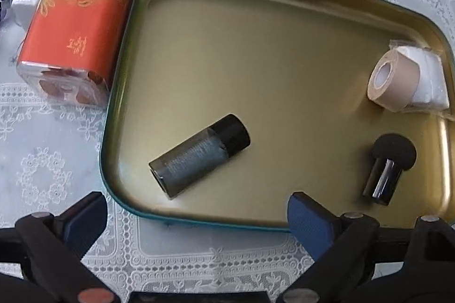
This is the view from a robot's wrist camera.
Which side of the beige tape roll is the orange tin seen at (80, 21) on in the image, left or right? left
In this image, would the gold tray seen at (238, 39) be right or left of the orange tin seen at (80, 21)? right
left or right: which way does the dark bottle go to reach the beige tape roll? right
Moving the black sponge puff toward the orange tin seen at (80, 21): up or down, as seen in the picture? up
Find the gold tray seen at (238, 39) in the image. Is the black sponge puff to the right or left of it? right
